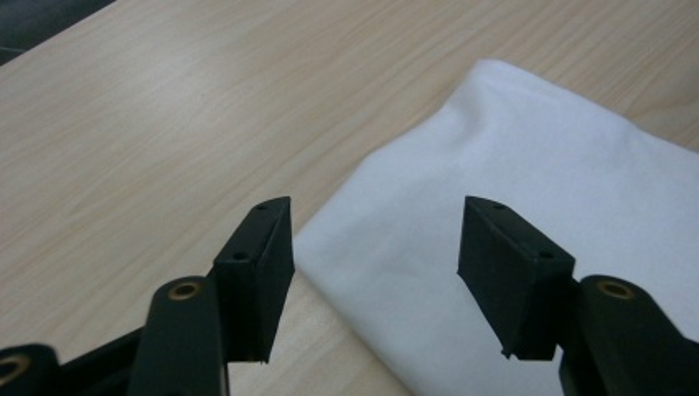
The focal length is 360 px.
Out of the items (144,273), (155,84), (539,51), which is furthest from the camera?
(155,84)

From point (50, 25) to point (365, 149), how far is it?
1751 millimetres

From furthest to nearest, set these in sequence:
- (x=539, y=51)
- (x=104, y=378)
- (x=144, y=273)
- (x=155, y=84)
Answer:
(x=155, y=84) → (x=539, y=51) → (x=144, y=273) → (x=104, y=378)

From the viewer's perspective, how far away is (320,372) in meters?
0.161

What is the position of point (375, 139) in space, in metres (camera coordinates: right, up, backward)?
(0.016, 0.034, -0.210)

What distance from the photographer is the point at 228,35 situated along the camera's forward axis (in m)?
0.263

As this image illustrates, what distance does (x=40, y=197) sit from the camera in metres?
0.221

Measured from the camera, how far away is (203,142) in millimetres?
224

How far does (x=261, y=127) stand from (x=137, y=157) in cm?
8.1

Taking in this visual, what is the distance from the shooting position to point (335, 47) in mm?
245

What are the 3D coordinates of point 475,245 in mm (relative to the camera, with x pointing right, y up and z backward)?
(34, -12, -93)

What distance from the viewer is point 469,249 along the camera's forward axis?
3.81 inches

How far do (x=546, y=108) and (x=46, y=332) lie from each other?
0.273 meters

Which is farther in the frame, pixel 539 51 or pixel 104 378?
pixel 539 51

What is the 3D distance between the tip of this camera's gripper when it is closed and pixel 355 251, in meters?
0.049

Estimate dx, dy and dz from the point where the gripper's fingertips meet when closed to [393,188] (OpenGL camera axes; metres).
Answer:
(0.010, 0.010, -0.047)

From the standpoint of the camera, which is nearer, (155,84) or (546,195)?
(546,195)

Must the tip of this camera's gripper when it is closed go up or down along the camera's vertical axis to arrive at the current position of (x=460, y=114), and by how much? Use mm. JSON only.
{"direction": "up", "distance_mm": 47}

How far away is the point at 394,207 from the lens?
0.158 meters

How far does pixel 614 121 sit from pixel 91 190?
0.287m

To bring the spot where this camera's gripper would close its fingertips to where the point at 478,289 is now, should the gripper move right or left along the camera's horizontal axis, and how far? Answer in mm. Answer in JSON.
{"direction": "right", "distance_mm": 23}

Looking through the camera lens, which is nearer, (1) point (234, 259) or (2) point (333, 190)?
(1) point (234, 259)

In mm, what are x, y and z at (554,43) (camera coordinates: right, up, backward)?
(132, 98, -225)

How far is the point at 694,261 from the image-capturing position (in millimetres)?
139

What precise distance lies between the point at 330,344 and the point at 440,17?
8.71 inches

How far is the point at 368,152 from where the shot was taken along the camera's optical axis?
207 millimetres
